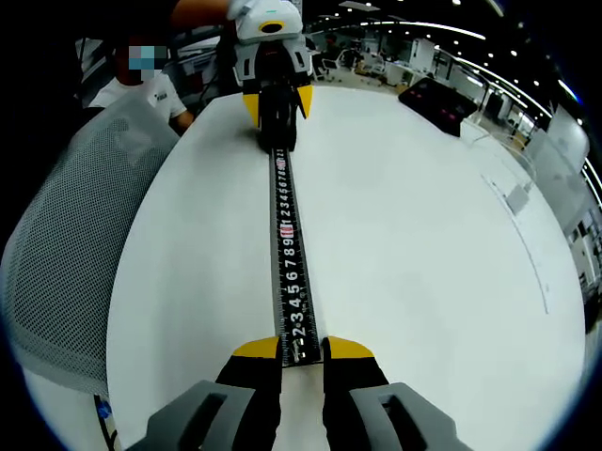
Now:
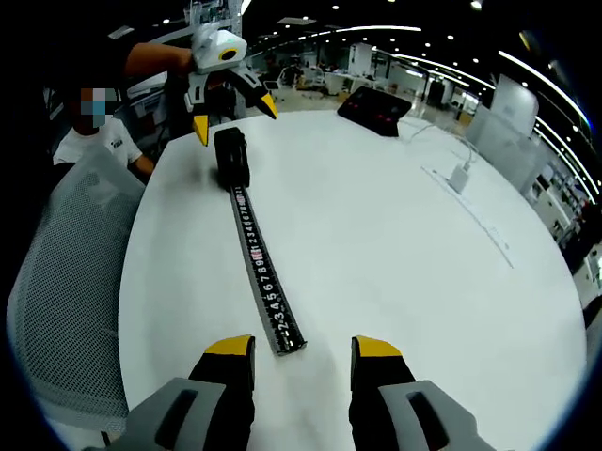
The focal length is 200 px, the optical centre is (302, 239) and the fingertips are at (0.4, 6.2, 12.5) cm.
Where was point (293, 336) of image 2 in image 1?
[309, 348]
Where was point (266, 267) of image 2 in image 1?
[295, 249]
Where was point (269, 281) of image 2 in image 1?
[295, 268]
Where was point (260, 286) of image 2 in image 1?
[281, 272]
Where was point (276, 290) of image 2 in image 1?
[300, 282]
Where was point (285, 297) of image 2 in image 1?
[310, 292]
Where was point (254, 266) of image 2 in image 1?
[280, 245]
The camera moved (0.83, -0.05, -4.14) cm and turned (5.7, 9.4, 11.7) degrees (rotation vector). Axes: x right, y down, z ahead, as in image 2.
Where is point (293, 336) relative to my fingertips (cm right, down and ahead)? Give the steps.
Same point in image 1: (309, 348)
Lens distortion: large, but it mostly cancels out here
Corrected for the turn = (309, 348) rotated by (-5.7, -9.4, -11.7) degrees = (301, 375)
Disparity in y = 375 - 336 = 39 px
Pixels from centre = 375 - 239 = 136 px
Depth = (focal length * move down - pixels from centre * move ahead) / disparity = (200 * (-0.05) - 136 * (-4.14)) / 39 = (-10 - (-563.04)) / 39 = 553.04 / 39 = 14.2 cm
Right of the camera: about -0.7 cm
Down from the camera: about 7.6 cm
Offset = (right, down, depth) - fingertips = (-0.7, 7.6, 14.2) - (0.4, 6.2, 12.5) = (-1.1, 1.4, 1.7) cm
Is that point where the fingertips would close? no
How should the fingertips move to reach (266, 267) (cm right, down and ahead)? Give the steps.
Same point in image 1: (295, 249)
Lens distortion: small
Corrected for the turn = (295, 249) rotated by (-5.7, -9.4, -11.7) degrees = (266, 274)
Disparity in y = 274 - 267 = 7 px, too small to triangulate
Depth: about 19.7 cm
Right of the camera = (x - centre x) * depth / focal length = (266 - 302) * 19.7 / 200 = -3.5 cm
Down from the camera = (y - centre y) * depth / focal length = (267 - 239) * 19.7 / 200 = 2.8 cm
Offset = (right, down, depth) - fingertips = (-3.5, 2.8, 19.7) - (0.4, 6.2, 12.5) = (-3.9, -3.4, 7.2) cm
Is that point where the fingertips would close? no
